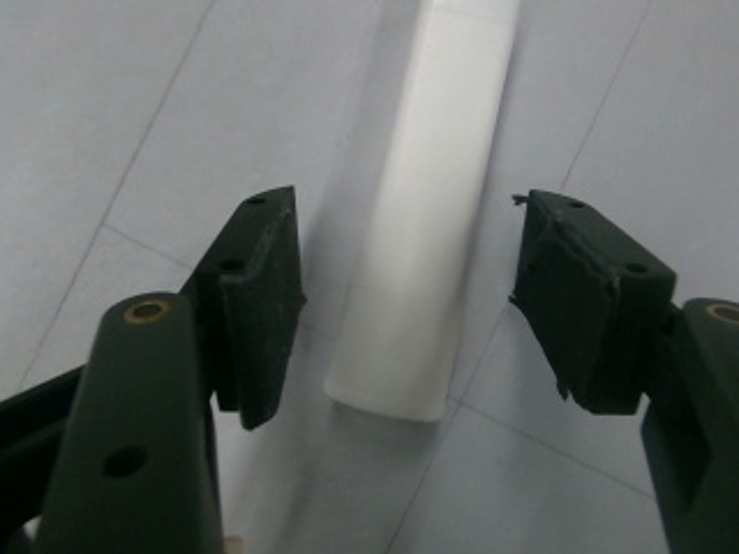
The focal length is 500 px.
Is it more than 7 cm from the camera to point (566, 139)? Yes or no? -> yes
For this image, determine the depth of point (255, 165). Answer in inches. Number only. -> 4.6
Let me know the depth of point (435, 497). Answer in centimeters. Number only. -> 11.4
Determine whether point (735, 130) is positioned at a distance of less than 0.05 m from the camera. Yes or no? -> no
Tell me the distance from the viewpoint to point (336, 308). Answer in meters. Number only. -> 0.116
